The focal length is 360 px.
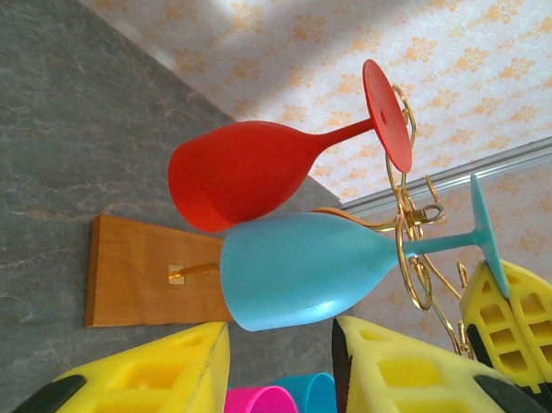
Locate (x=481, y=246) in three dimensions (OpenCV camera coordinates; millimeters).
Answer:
(115, 22, 201)

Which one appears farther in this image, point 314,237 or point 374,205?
point 374,205

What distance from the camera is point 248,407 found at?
1.013 feet

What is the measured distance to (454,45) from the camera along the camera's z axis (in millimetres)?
576

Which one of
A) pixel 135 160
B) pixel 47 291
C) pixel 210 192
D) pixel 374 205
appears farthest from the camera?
pixel 374 205

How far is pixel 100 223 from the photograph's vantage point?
401mm

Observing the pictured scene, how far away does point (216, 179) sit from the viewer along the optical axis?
10.28 inches

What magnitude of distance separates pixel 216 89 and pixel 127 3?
0.639ft

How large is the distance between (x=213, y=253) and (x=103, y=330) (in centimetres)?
18.1

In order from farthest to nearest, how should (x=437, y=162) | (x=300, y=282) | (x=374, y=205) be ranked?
(x=374, y=205) > (x=437, y=162) > (x=300, y=282)

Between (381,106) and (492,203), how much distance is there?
758mm

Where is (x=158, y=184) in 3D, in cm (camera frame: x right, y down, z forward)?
(-16.5, -3.1, 51.2)

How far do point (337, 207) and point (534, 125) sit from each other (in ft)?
1.593

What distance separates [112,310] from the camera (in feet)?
1.265

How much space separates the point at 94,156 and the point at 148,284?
170 millimetres

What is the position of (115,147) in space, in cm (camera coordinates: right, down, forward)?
(-20.8, -7.7, 47.0)

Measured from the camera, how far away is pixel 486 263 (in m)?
0.199

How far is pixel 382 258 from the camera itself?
0.231 m

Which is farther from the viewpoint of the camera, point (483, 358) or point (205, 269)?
point (205, 269)

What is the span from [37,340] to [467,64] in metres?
0.719

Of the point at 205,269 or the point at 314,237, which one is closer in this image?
the point at 314,237

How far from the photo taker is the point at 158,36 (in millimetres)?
545

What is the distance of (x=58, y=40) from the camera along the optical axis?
446 mm
